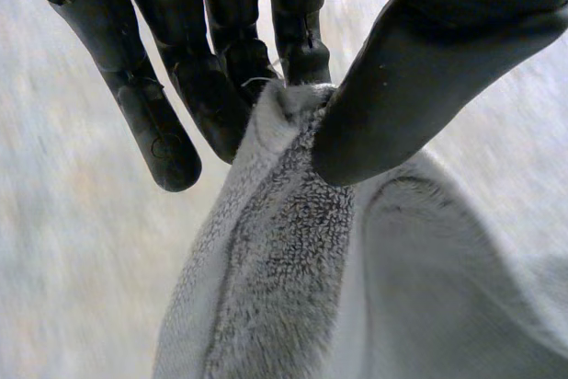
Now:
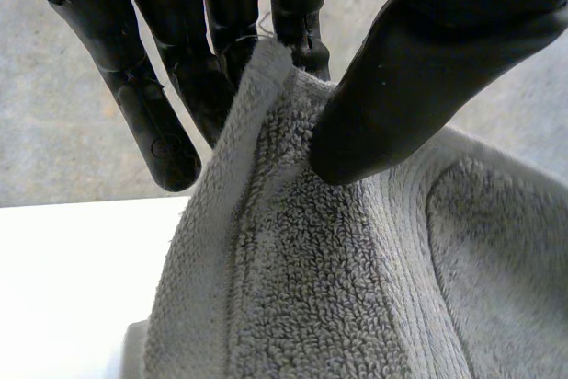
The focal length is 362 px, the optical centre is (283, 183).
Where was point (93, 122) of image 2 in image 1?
[137, 376]
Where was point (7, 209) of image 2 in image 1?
out of view
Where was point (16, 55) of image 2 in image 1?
[65, 323]
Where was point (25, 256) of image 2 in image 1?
out of view
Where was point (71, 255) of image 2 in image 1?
out of view
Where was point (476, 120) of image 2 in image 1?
[554, 281]
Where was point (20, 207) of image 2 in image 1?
out of view
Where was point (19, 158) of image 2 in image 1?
out of view
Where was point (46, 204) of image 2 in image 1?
out of view
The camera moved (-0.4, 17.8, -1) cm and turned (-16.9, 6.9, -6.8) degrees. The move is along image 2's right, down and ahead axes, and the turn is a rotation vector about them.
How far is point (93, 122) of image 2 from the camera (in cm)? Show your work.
Match in image 1: (137, 376)
Lens distortion: small
With the camera's turn undone = (137, 376) rotated by (16.9, -6.9, 6.8) degrees = (86, 242)
Parallax in y = 242 - 122 = 120 px
Pixels from centre = 242 - 183 = 59 px
Depth = (focal length × move down - pixels from centre × move ahead) / parallax = (362 × 17.8 - 59 × (-1)) / 120 = (6443.6 - (-59)) / 120 = 6502.6 / 120 = 54.2 cm
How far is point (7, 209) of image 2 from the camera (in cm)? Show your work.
Match in image 1: out of view, so can't triangulate
Depth ≈ 50.0 cm
